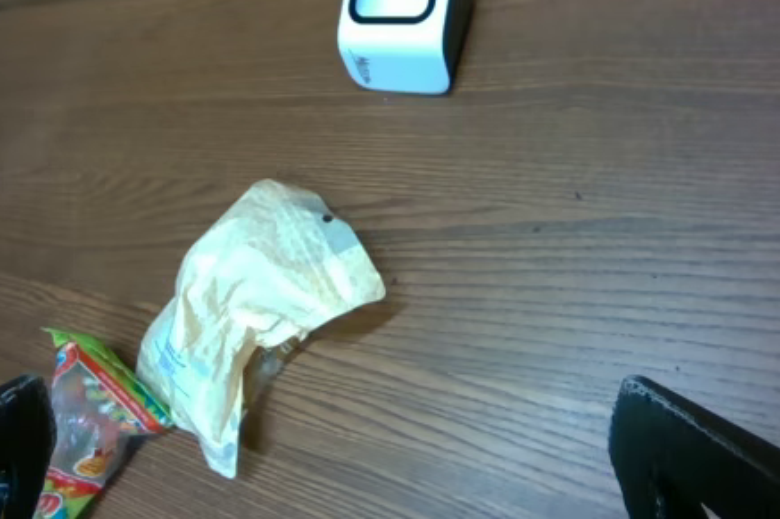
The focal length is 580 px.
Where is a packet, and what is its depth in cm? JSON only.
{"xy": [275, 270], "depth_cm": 39.7}
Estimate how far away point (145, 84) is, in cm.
64.6
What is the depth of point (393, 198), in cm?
45.3
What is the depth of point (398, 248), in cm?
43.3
